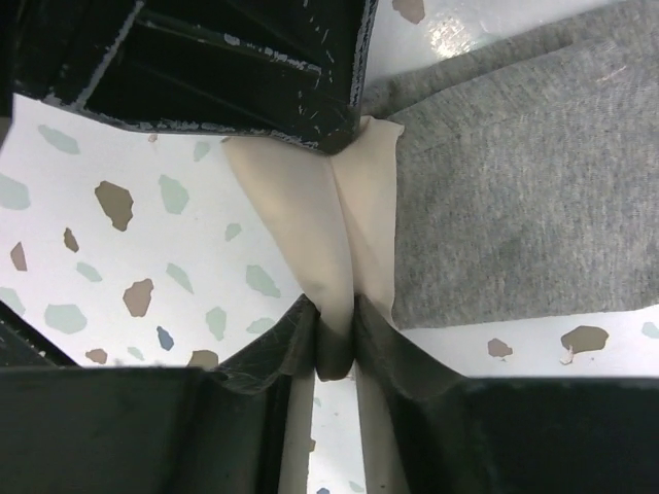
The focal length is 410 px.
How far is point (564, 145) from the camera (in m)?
0.128
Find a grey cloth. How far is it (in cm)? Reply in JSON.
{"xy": [527, 153], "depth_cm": 13.0}
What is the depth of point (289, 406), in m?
0.074
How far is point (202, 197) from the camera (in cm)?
15.1
